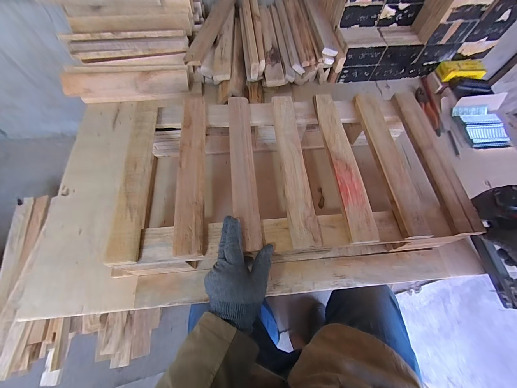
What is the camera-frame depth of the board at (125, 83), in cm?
65.4
